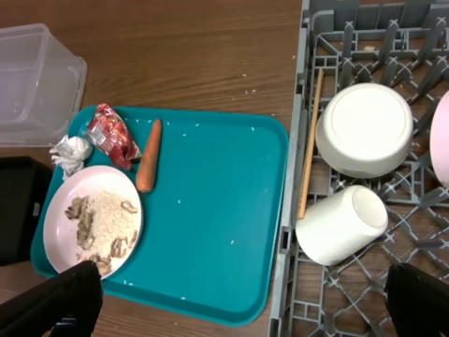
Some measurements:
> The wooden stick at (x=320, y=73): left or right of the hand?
right
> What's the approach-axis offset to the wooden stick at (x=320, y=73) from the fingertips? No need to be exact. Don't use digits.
forty centimetres
